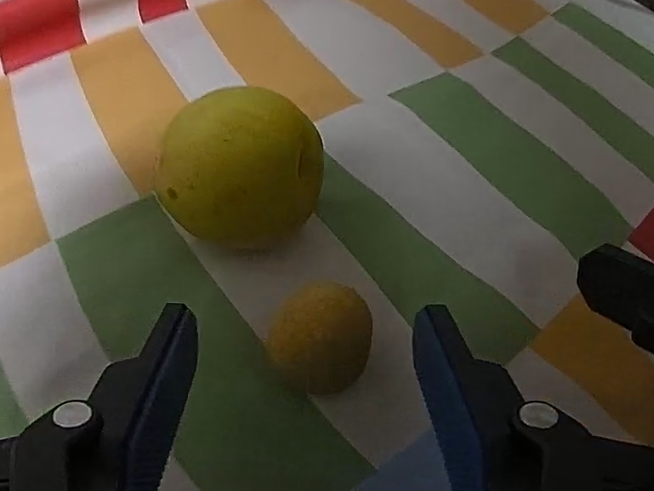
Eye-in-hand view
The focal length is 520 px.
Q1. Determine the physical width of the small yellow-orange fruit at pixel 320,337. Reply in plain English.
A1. The small yellow-orange fruit at pixel 320,337 is roughly 0.026 m across.

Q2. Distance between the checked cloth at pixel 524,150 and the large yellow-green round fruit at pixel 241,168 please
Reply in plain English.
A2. Taking depth into account, the checked cloth and the large yellow-green round fruit at pixel 241,168 are 0.129 m apart.

